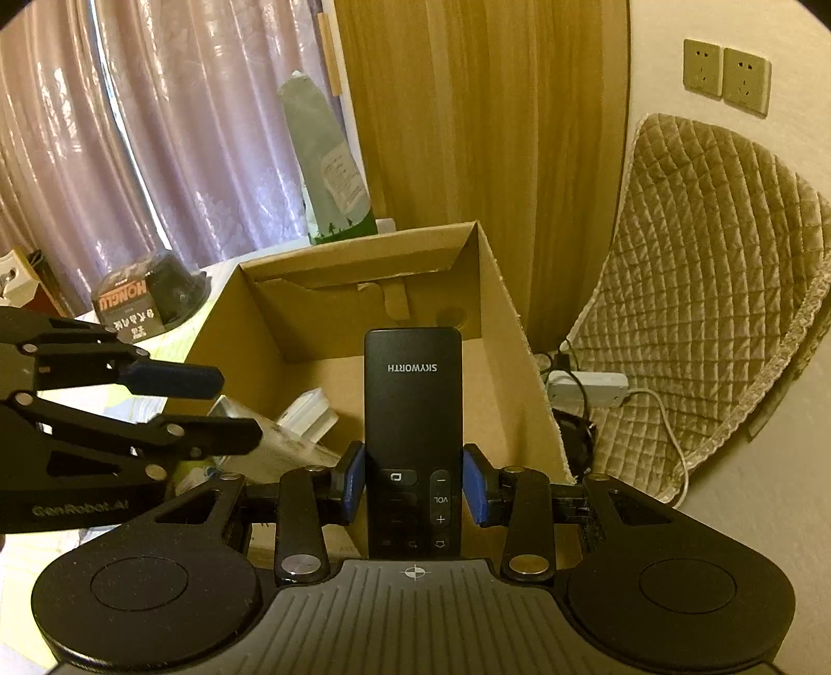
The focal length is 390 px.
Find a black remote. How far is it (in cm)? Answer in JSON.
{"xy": [413, 395], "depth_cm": 13.9}
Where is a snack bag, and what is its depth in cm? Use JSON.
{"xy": [333, 177], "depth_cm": 39.1}
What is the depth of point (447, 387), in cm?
13.9
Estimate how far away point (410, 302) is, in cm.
34.2
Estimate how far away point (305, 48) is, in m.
0.94
